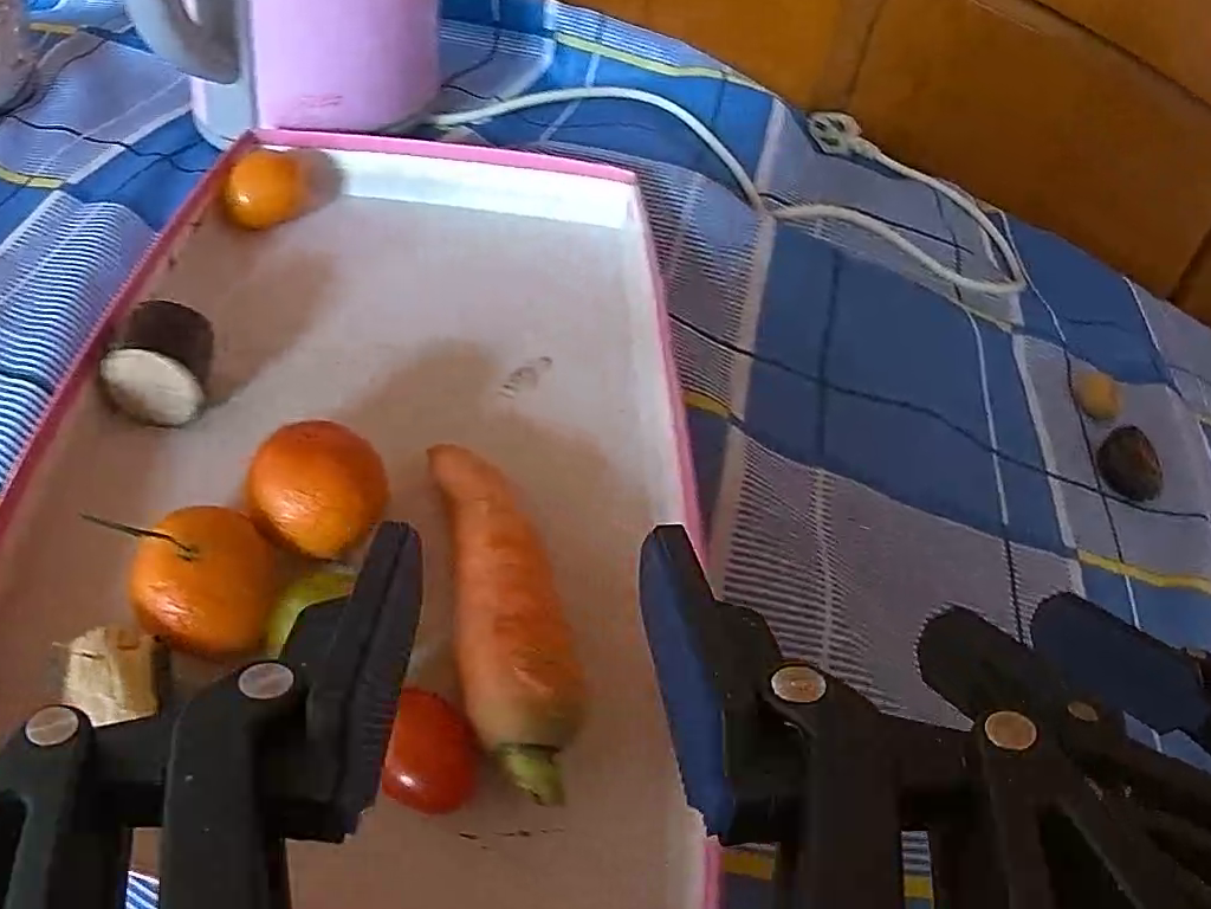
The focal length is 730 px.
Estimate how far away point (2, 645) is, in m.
0.142
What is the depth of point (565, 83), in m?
0.460
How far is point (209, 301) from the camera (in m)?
0.259
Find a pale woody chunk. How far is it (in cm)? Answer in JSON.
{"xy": [107, 675], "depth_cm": 12.9}
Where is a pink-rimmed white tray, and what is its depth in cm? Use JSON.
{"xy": [646, 291], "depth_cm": 26.6}
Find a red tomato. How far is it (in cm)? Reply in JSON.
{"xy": [431, 752], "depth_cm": 13.8}
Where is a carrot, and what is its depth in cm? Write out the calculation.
Pixel: (504, 592)
Edge pixels: (454, 633), (564, 613)
Size in the image = √((564 − 454)² + (633 − 613)²) = 112 px
Physical size ≈ 2.7 cm
Distance from the camera = focal length × physical size ÷ size in the image = 730 × 2.7 ÷ 112 = 17.6 cm
